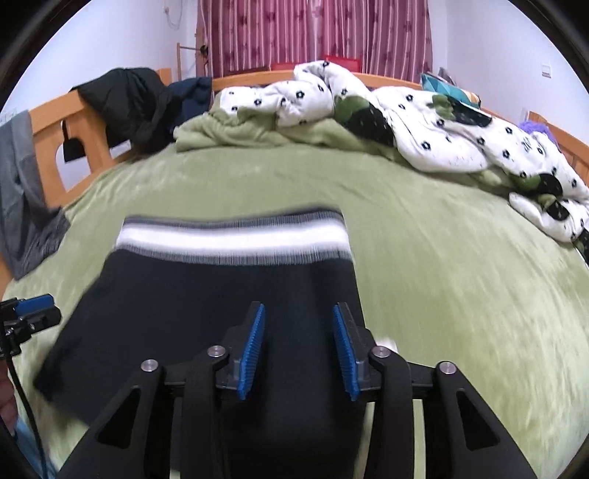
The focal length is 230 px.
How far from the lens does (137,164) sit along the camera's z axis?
0.647 metres

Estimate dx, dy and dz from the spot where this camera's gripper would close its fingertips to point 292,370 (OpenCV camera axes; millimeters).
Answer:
(-5, 39, 2)

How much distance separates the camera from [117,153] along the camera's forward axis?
645 millimetres

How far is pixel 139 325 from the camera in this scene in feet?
0.526

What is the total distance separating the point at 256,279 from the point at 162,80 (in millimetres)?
1134

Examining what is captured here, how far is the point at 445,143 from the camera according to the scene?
45.8cm

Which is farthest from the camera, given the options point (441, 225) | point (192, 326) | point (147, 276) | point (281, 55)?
point (281, 55)

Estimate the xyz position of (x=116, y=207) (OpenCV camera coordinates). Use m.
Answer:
(-0.439, -0.104, 0.412)

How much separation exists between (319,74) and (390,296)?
66.8cm

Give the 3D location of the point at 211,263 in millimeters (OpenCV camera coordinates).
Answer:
(-83, 11, 205)

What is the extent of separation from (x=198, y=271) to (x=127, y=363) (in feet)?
0.368

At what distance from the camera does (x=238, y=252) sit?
0.209 m

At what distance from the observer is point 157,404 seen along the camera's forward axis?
0.050 meters

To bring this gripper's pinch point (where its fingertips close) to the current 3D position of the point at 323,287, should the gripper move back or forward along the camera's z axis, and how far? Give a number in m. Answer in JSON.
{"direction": "forward", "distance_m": 0.045}

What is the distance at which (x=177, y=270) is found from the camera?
202 millimetres

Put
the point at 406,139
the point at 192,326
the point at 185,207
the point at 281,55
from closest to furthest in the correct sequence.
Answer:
1. the point at 192,326
2. the point at 185,207
3. the point at 406,139
4. the point at 281,55

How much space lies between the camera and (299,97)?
0.533m

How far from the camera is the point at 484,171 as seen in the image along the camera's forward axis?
449mm

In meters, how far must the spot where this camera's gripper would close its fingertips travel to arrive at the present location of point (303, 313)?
0.033

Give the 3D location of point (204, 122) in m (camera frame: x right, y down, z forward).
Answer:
(-0.329, -0.447, 0.649)

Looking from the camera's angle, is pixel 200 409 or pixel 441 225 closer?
pixel 200 409

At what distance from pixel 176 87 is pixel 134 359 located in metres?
1.082

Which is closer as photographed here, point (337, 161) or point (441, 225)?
point (441, 225)

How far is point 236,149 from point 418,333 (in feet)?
2.177

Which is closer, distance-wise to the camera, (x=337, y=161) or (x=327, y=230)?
(x=327, y=230)

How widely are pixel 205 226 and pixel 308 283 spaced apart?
139 mm

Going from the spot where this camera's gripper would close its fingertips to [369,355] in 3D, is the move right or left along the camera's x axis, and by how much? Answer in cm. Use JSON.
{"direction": "right", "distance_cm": 2.6}
